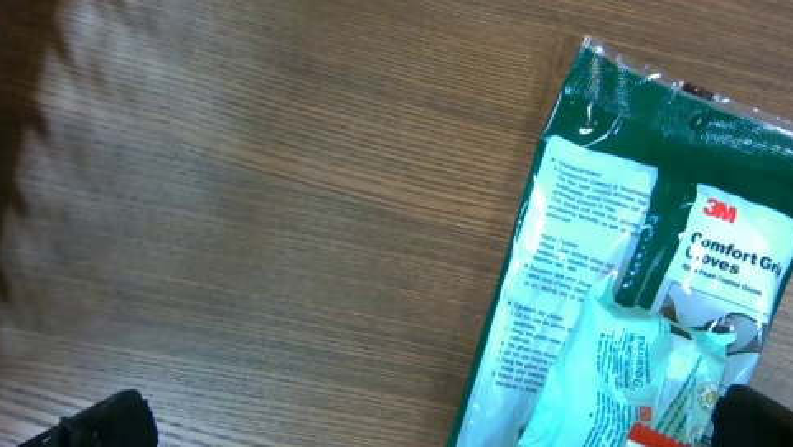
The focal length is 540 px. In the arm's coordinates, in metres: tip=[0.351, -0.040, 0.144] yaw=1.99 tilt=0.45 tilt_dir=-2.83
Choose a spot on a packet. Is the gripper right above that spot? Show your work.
Packet: pixel (637, 129)
Going straight down, the gripper lands at: (414, 301)
Offset right in the picture ≈ 0.101 m
Offset up in the picture ≈ 0.081 m
Picture right, in the arm's axes = (cos(yaw), sin(yaw)) = (cos(1.99), sin(1.99)) = (-0.407, 0.913)
Picture up, in the arm's axes = (-sin(yaw), cos(yaw)) = (-0.913, -0.407)
Move = offset right × picture right + offset up × picture up = 0.101 × (-0.407, 0.913) + 0.081 × (-0.913, -0.407) = (-0.115, 0.059) m
Target = tip + move = (0.351, -0.040) + (-0.115, 0.059) = (0.236, 0.019) m
Distance to move = √((-0.115)² + 0.059²) = 0.129 m
Lined up (within 0.02 m)? 0.129 ≥ 0.02, so no
